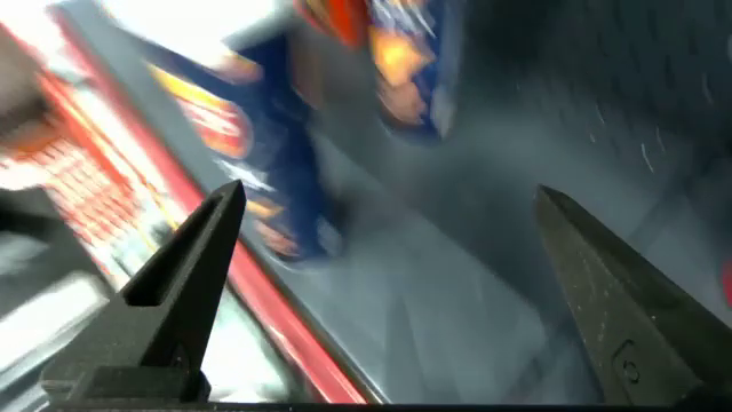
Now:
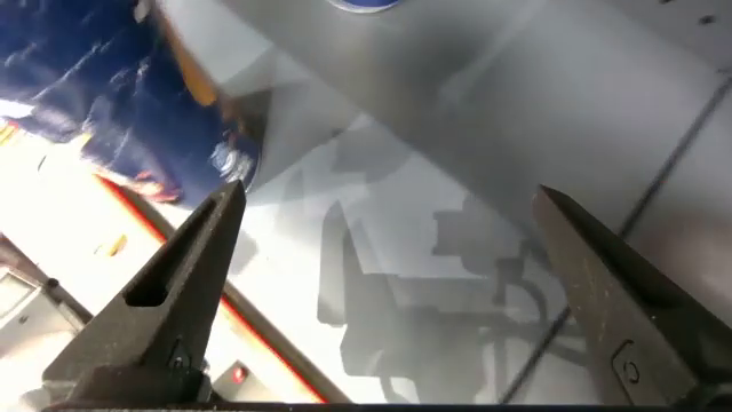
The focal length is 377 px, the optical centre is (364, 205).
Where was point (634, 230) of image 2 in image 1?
hidden
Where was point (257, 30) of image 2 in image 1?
[347, 157]
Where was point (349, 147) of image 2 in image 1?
[405, 235]
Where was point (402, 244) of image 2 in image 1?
[439, 304]
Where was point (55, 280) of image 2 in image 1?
hidden
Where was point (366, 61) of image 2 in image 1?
[419, 180]
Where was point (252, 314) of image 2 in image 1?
[326, 347]
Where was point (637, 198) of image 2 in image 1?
hidden
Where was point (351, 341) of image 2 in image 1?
[398, 372]
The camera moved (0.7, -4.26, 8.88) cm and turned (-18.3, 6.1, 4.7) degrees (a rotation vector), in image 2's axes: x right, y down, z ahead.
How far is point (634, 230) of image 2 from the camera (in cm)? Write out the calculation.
Match in image 1: hidden, so can't triangulate
Depth ≈ 19.3 cm
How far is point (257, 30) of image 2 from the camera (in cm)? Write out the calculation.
Match in image 1: (347, 157)
Lens distortion: small
With the camera's turn undone = (347, 157) rotated by (18.3, -6.1, -4.7) degrees = (293, 27)
Disparity in x = 293 − 257 = 36 px
Pixels from centre = 293 − 364 = -71 px
Depth = (focal length × move right − pixels from centre × move ahead) ÷ disparity = (377 × 0.7 − (-71) × 8.88) ÷ 36 = (263.9 − (-630.48)) ÷ 36 = 894.38 ÷ 36 = 24.8 cm
